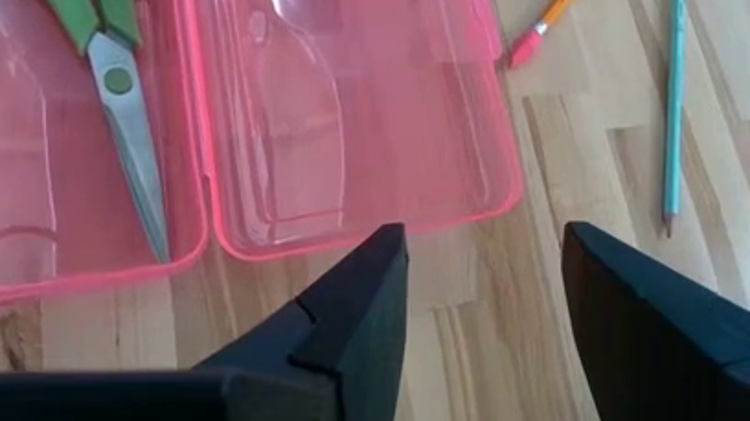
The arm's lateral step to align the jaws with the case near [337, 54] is 5.8 centimetres left.
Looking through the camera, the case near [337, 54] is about 29.1 centimetres away.
